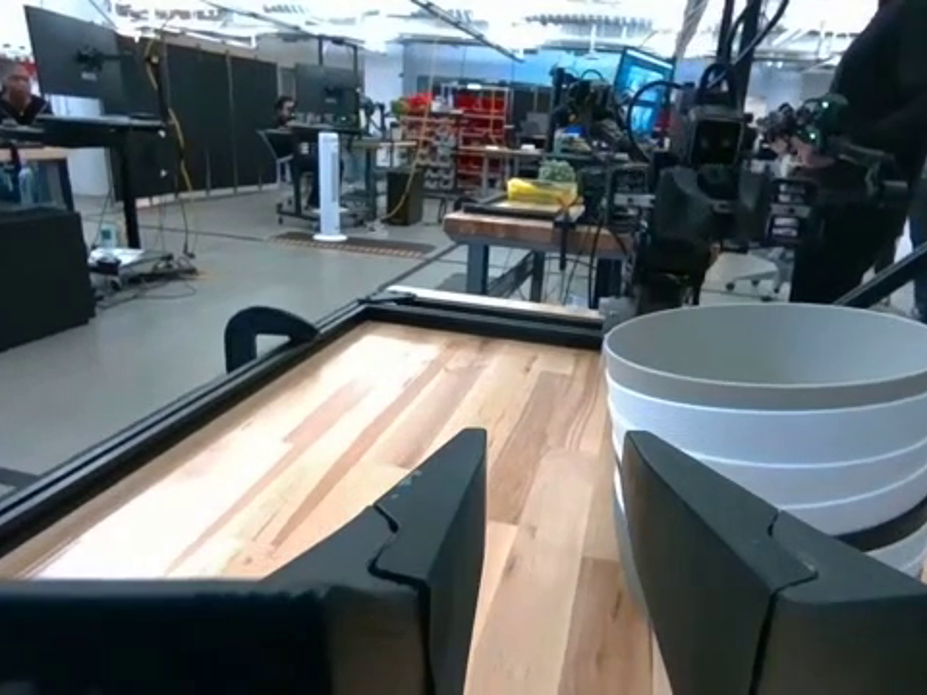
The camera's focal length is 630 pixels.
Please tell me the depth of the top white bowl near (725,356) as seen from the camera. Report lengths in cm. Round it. 36cm.
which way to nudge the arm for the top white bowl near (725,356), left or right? Right.
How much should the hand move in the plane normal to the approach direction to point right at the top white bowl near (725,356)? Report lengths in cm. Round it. Right 12cm, then down 7cm.
